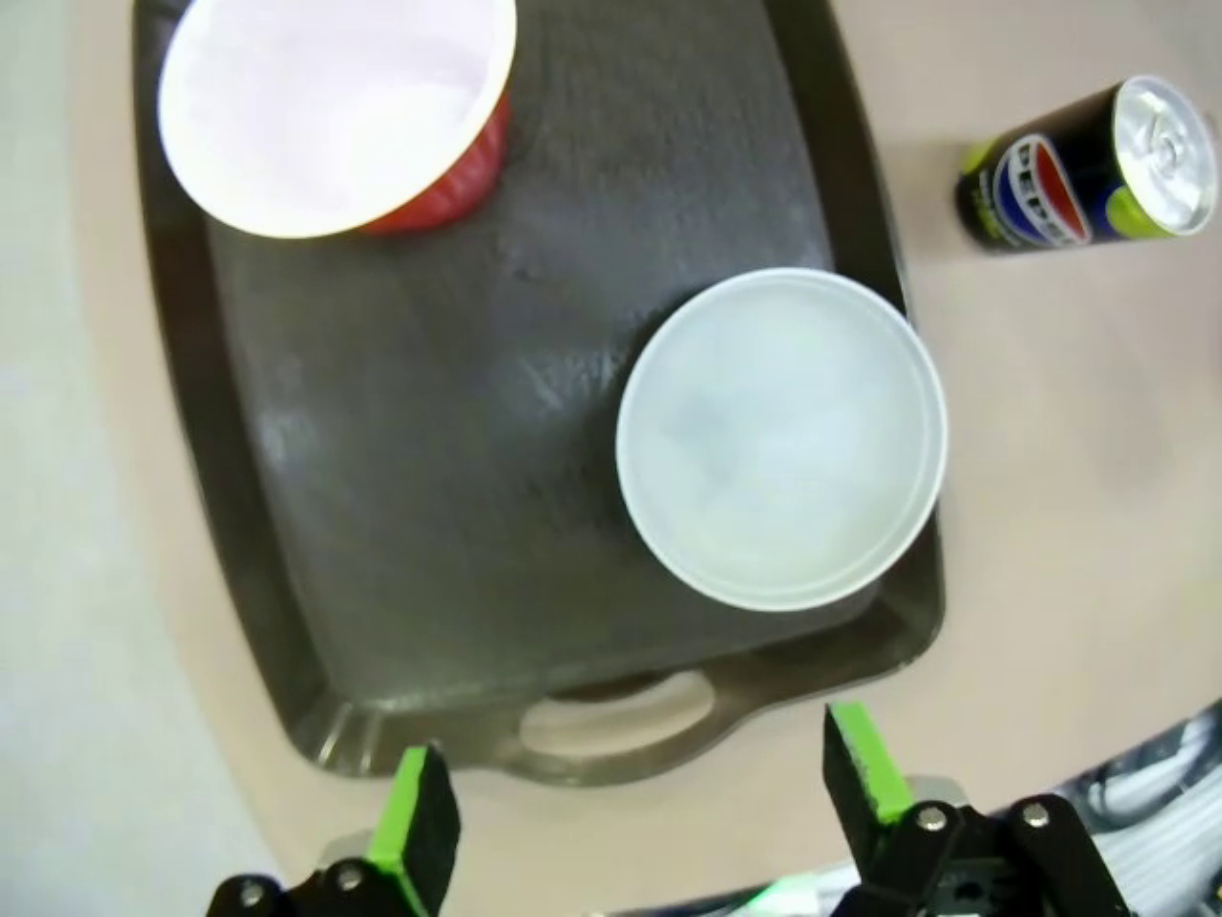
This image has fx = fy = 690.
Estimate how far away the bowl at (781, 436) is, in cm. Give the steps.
True size ≈ 11.5 cm
Edge pixels: (781, 268), (781, 612)
Size in the image = 612 - 268 = 344 px
Distance from the camera = focal length * true size / size in the image = 690 * 11.5 / 344 = 23.1 cm
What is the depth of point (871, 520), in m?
0.238
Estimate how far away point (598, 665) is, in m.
0.280
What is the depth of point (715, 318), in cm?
22.6
